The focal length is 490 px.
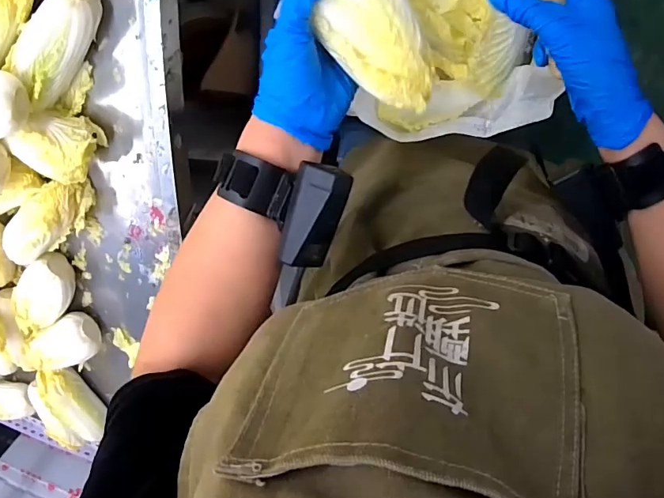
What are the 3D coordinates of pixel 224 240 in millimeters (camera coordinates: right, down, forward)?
(-76, -6, 339)

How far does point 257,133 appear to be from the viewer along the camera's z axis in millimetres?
330

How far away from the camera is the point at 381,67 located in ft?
0.993

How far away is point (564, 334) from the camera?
0.207 meters

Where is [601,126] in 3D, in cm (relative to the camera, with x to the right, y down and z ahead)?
(18.4, -7.9, 28.5)

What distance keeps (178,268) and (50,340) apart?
402 millimetres

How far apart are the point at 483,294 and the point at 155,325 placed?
0.231 meters

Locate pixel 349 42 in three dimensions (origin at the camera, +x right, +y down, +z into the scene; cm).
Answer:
(1.3, -13.4, 29.6)

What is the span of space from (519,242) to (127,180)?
42.3 centimetres

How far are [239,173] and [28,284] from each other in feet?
1.455

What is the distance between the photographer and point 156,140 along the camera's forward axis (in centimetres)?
47.1

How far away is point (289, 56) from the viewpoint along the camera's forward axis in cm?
29.6

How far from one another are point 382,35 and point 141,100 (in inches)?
11.88

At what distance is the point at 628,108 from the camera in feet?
0.876

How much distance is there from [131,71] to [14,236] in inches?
10.22

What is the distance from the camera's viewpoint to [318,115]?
324 millimetres

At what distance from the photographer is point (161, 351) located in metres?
0.332

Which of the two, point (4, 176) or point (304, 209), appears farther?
point (4, 176)

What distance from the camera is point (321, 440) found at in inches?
6.24
